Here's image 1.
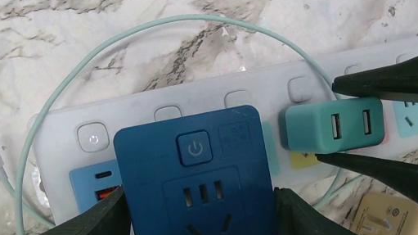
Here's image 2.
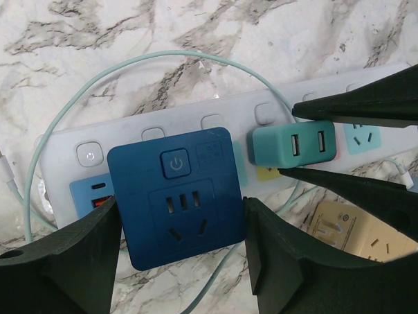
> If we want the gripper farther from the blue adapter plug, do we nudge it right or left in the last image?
left
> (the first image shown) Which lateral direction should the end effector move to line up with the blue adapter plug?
right
